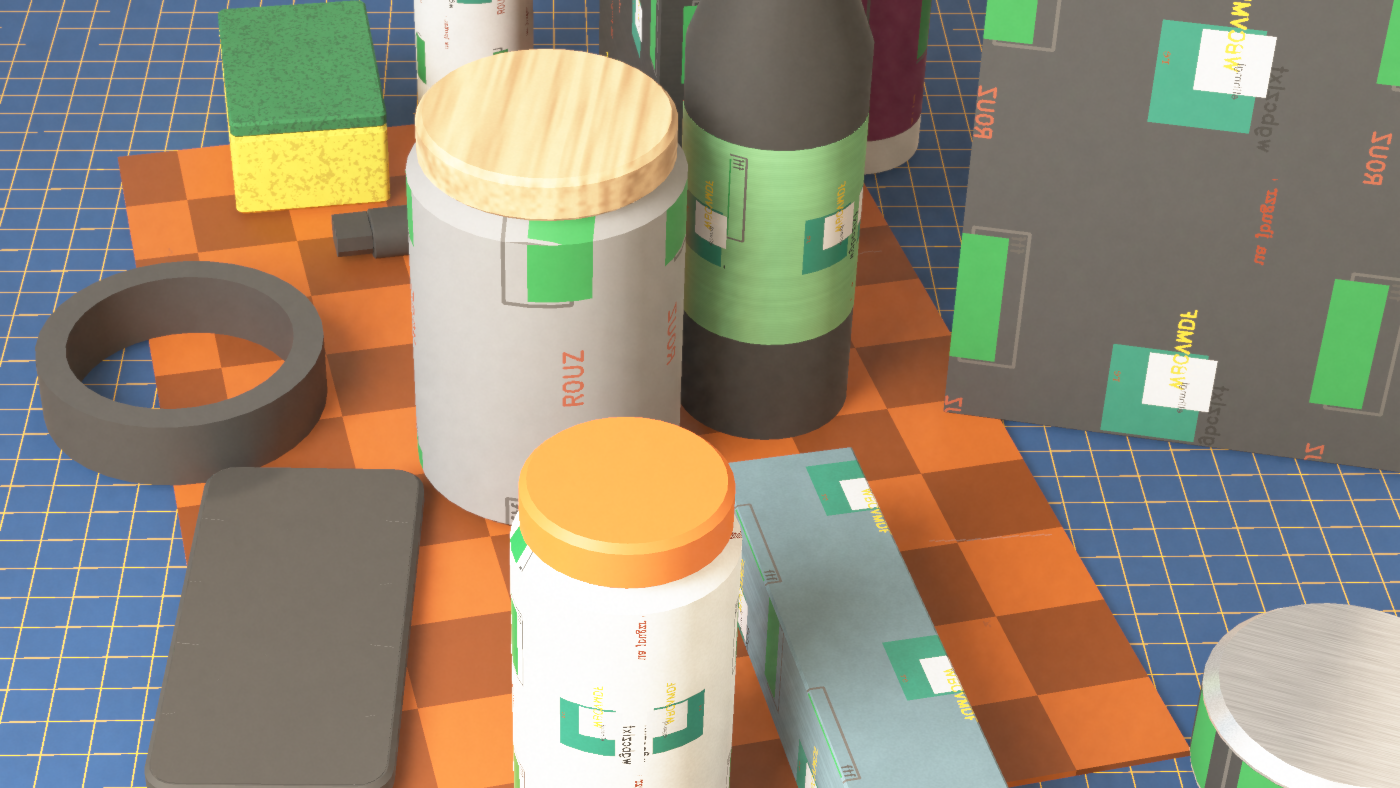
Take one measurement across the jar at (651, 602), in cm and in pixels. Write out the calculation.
Physical size ≈ 5.9 cm
Edges: (511, 602), (738, 602)
Size in pixels = 738 − 511 = 227 px
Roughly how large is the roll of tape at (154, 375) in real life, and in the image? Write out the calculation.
Physical size ≈ 9.4 cm
Edges: (39, 385), (325, 361)
Size in pixels = √((325 − 39)² + (385 − 361)²) = 287 px
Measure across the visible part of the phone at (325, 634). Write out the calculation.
Physical size ≈ 7.2 cm
Edges: (176, 618), (408, 643)
Size in pixels = √((408 − 176)² + (643 − 618)²) = 233 px
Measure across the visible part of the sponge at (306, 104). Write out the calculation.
Physical size ≈ 5.8 cm
Edges: (227, 112), (383, 98)
Size in pixels = √((383 − 227)² + (112 − 98)²) = 157 px
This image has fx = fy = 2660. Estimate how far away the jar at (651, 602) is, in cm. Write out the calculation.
Distance = focal length × physical size / size in pixels = 2660 × 5.9 / 227 = 69.1 cm
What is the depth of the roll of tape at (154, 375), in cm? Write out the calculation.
Distance = focal length × physical size / size in pixels = 2660 × 9.4 / 287 = 87.1 cm
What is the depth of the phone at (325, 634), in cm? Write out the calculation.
Distance = focal length × physical size / size in pixels = 2660 × 7.2 / 233 = 82.2 cm
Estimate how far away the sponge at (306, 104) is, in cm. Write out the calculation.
Distance = focal length × physical size / size in pixels = 2660 × 5.8 / 157 = 98.3 cm
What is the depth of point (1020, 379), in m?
0.90
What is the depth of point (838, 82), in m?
0.82
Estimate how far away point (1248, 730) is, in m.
0.75
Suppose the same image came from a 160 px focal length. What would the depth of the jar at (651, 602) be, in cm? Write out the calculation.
Distance = focal length × physical size / size in pixels = 160 × 5.9 / 227 = 4.2 cm
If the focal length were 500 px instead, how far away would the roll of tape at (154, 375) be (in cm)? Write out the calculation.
Distance = focal length × physical size / size in pixels = 500 × 9.4 / 287 = 16.4 cm
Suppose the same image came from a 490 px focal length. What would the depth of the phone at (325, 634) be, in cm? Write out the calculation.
Distance = focal length × physical size / size in pixels = 490 × 7.2 / 233 = 15.1 cm
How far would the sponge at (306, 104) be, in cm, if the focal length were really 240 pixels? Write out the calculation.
Distance = focal length × physical size / size in pixels = 240 × 5.8 / 157 = 8.9 cm
